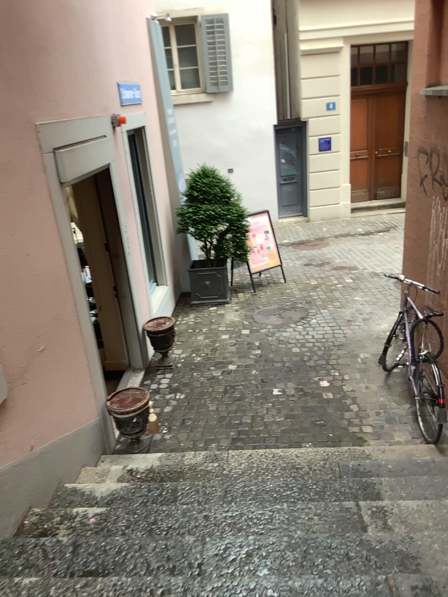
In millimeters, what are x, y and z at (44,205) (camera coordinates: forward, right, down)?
(3082, -1113, -541)

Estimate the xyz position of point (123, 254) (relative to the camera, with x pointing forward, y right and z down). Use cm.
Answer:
(484, -97, -37)

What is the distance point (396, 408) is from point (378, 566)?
246cm

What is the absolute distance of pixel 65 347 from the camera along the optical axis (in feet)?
10.8

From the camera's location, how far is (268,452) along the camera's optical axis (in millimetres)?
3561

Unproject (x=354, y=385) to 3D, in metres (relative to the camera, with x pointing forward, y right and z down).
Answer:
(4.70, 1.25, 0.88)

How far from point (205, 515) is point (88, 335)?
5.63ft

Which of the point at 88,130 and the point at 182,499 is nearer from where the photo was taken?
the point at 182,499

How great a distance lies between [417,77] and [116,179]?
283cm

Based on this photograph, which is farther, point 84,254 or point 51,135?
point 84,254

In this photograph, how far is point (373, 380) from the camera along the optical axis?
476 centimetres

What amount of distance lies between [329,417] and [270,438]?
1.86 ft

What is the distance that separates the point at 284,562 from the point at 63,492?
1.61m

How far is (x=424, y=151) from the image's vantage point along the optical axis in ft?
14.2

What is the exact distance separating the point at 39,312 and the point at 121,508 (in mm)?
1207

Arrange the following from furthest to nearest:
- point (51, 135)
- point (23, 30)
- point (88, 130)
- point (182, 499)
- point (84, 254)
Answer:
point (84, 254) > point (88, 130) > point (51, 135) > point (23, 30) > point (182, 499)

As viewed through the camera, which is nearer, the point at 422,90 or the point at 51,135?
the point at 51,135

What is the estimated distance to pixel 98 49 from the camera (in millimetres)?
4352

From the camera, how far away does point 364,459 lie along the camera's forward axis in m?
3.35

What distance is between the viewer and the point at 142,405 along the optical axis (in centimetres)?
409

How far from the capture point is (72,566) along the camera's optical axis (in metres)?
2.00

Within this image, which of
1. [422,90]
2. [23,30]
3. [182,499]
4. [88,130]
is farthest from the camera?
[422,90]

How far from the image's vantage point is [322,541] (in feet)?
7.05
